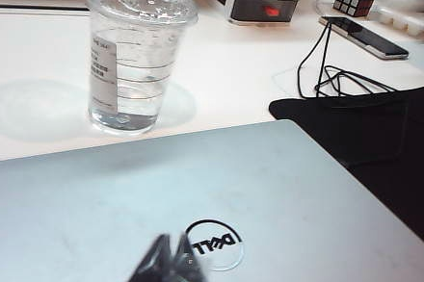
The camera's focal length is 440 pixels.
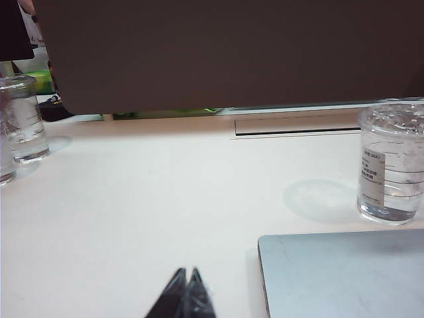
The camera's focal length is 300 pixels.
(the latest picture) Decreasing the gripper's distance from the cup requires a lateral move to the right.
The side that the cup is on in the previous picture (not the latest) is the left.
